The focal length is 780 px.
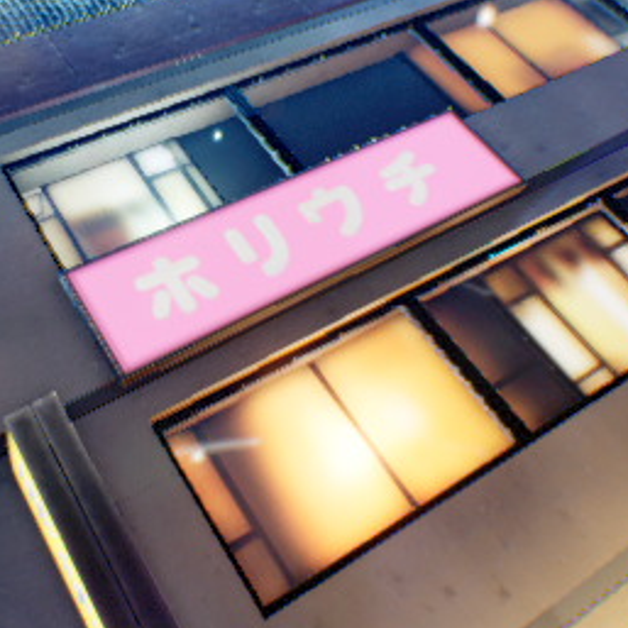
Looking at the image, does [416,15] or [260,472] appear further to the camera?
[416,15]

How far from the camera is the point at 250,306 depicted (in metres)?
6.77

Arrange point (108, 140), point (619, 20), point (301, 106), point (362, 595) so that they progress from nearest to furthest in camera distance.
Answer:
point (362, 595) < point (108, 140) < point (301, 106) < point (619, 20)

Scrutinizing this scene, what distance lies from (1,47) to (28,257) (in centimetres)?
275

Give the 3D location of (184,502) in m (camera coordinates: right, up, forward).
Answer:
(-1.01, -1.38, 5.95)

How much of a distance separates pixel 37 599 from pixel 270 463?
90.6 inches

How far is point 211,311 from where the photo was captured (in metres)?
6.64

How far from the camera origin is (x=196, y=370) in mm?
6505

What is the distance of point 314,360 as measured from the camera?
757cm

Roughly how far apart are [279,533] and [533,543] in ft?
6.21

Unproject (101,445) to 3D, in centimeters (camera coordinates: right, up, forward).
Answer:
(-166, -101, 597)

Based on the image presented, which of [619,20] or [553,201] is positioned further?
[619,20]

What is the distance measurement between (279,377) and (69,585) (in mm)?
2713

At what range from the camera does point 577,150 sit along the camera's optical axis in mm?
8995

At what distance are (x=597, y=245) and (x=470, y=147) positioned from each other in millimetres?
1864

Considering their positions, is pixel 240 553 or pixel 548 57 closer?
pixel 240 553

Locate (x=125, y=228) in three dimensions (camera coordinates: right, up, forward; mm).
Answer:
(-1940, 879, 7748)

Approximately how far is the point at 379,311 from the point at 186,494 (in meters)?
2.51

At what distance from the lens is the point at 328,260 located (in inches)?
285

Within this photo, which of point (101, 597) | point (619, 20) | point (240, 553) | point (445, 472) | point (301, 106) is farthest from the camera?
point (619, 20)

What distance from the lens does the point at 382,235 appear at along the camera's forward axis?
753 centimetres

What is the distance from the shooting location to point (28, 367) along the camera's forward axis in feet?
20.0

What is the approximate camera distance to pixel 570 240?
360 inches
